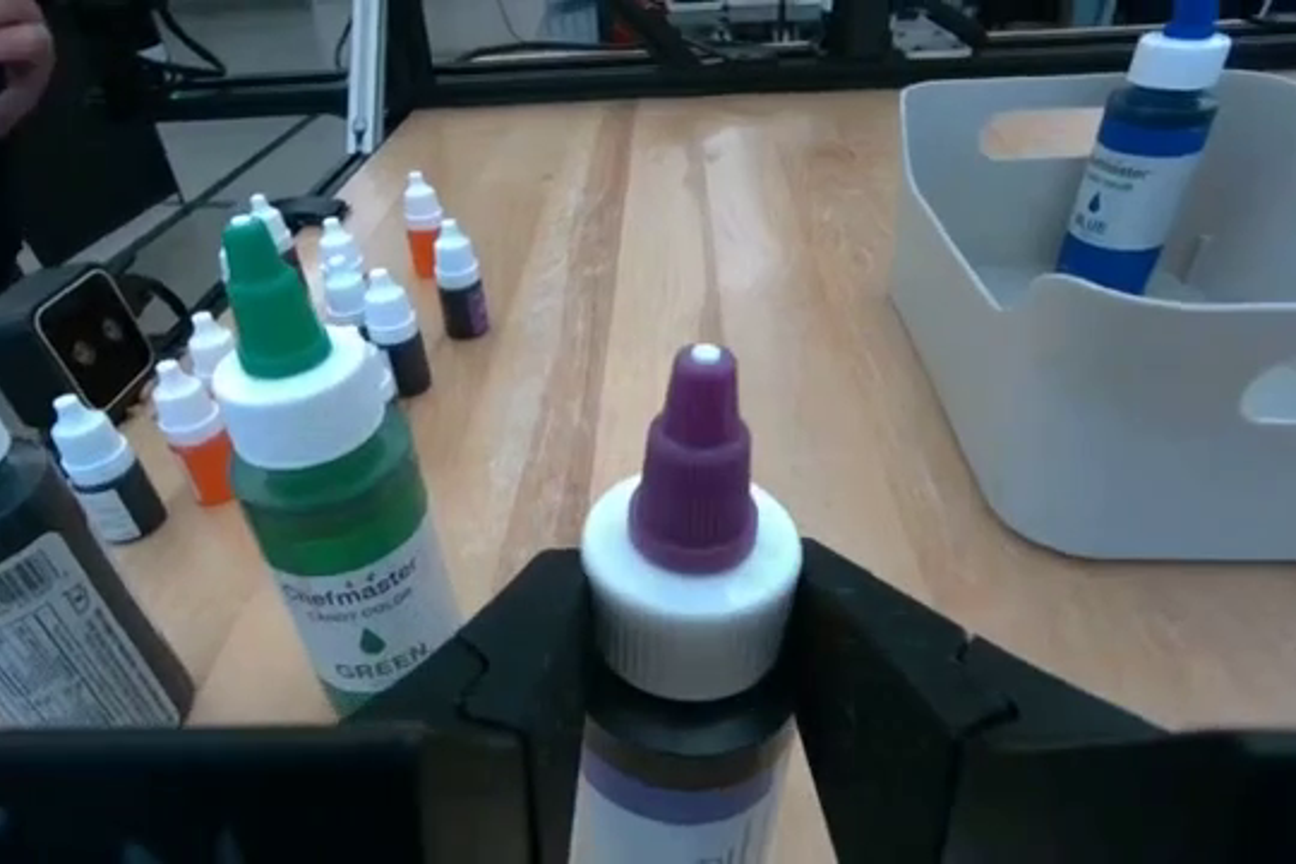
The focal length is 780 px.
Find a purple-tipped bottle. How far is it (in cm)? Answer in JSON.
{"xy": [692, 541], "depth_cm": 8.9}
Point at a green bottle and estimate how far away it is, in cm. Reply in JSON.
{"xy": [325, 464], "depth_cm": 13.6}
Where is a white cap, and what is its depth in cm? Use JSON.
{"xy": [94, 452], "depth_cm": 22.3}
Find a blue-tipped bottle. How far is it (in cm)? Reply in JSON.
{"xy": [1162, 109], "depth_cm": 27.8}
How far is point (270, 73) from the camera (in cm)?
67.2
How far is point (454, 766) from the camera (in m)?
0.045
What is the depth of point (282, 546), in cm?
14.2
